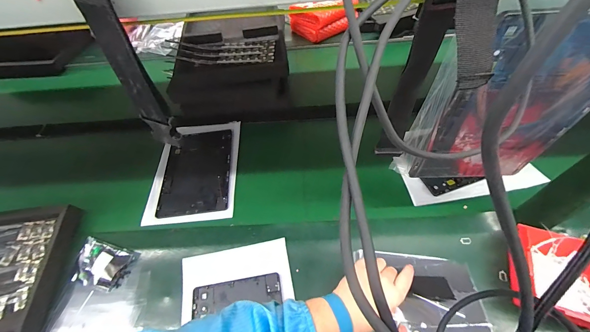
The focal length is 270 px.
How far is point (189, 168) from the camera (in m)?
0.632
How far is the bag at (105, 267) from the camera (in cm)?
51.4
